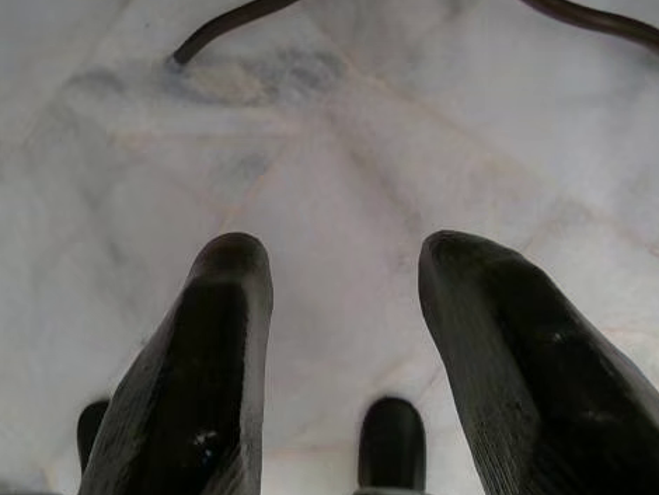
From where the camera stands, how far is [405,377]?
666mm

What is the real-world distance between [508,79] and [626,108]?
0.453ft

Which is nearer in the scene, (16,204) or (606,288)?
(606,288)

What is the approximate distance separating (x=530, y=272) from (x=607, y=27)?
625 mm

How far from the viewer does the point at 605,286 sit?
0.66 m

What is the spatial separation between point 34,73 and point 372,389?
2.163 ft

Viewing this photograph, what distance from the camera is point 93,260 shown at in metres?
0.73

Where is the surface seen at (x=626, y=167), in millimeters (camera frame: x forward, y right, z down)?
(678, 342, -93)

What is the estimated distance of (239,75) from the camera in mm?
750

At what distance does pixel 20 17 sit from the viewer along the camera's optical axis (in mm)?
816

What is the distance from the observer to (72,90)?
0.79 m

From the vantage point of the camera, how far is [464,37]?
72.1 cm

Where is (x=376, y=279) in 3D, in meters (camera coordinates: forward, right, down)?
(0.686, 0.054, 0.039)

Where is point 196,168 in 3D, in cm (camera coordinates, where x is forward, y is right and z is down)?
(73.4, -17.7, -10.3)

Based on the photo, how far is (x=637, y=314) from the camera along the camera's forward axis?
2.153 ft

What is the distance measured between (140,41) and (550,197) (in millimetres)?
592

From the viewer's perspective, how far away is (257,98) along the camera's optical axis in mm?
740

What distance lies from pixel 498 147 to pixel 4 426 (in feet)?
2.34

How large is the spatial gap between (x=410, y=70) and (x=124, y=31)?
1.380 ft

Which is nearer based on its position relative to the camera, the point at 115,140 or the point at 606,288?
the point at 606,288
